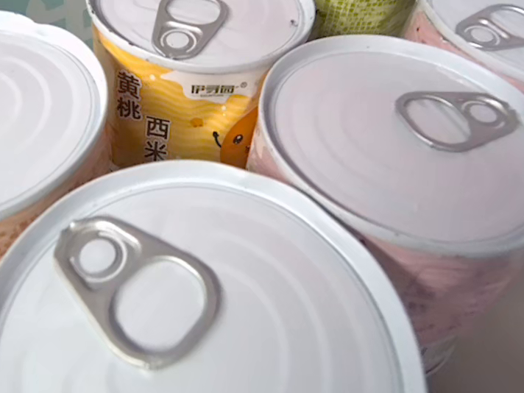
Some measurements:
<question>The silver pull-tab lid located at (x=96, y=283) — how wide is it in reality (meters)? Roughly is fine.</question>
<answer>about 0.02 meters</answer>
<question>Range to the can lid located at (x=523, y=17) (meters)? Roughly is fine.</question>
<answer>about 0.17 meters</answer>
